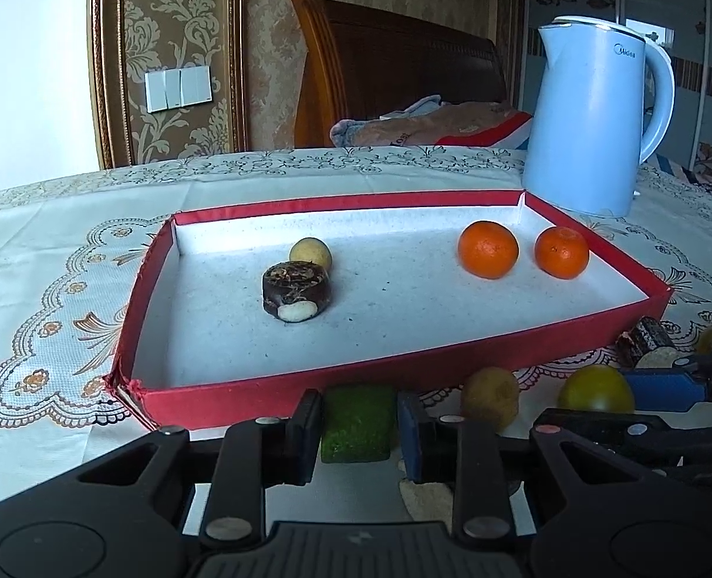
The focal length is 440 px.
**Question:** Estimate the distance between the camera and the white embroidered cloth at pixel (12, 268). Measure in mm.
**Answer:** Approx. 307 millimetres.

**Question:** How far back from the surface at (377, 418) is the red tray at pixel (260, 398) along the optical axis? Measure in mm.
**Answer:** Approx. 29 millimetres.

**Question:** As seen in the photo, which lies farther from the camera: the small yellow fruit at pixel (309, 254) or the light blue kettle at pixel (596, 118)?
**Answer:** The light blue kettle.

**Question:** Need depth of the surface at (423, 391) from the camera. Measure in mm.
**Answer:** Approx. 200 millimetres.

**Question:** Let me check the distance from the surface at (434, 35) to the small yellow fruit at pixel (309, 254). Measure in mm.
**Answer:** Approx. 1821 millimetres.

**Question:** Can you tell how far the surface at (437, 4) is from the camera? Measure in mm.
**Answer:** Approx. 1763 millimetres.

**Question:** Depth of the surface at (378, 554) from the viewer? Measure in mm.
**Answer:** Approx. 54 millimetres.

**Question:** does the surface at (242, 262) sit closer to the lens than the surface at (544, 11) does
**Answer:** Yes.

